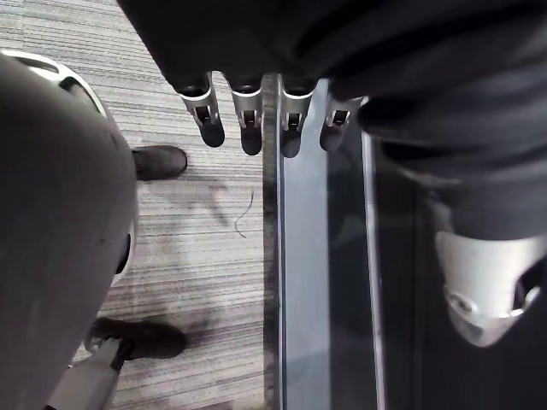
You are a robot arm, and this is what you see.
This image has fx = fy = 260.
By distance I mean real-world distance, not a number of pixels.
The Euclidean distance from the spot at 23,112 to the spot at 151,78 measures 519 millimetres.
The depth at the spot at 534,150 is 61 millimetres.
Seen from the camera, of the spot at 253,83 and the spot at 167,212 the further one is the spot at 167,212.
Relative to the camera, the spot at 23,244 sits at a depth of 95 millimetres.
